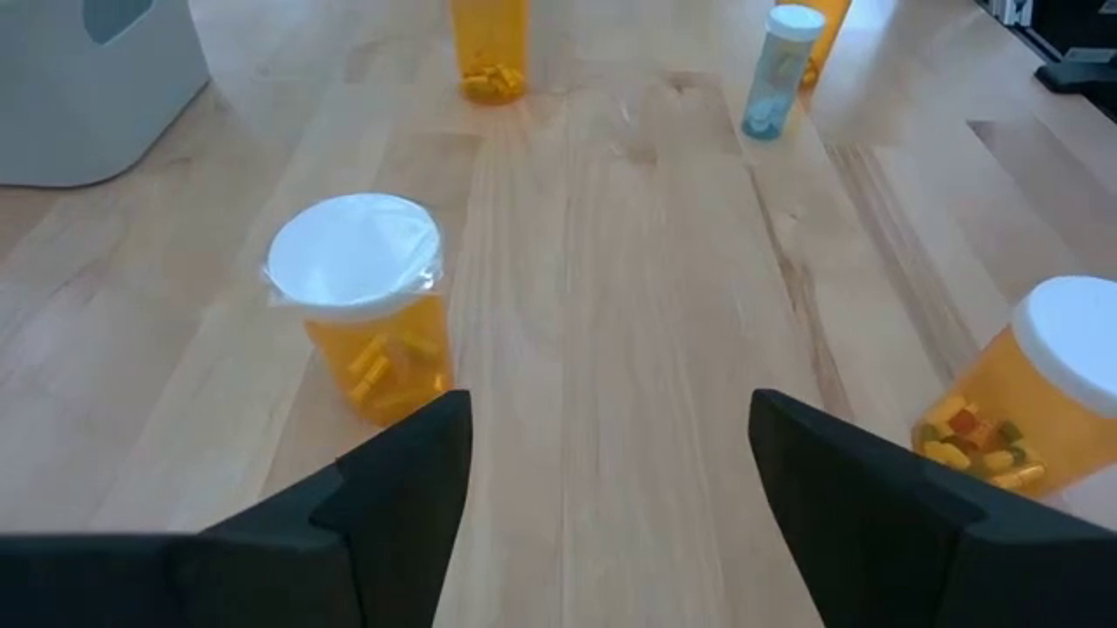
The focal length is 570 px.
A straight line from the wide white cap seen at [355, 253] to the pale blue bottle seen at [789, 40] would be 23.5 cm long.
The image puts the pale blue bottle seen at [789, 40] at a depth of 27.0 cm.
To grasp the wide white cap seen at [355, 253], the gripper must open about 4.5 cm.
The range from the camera to the wide white cap seen at [355, 253] is 15.0 cm.
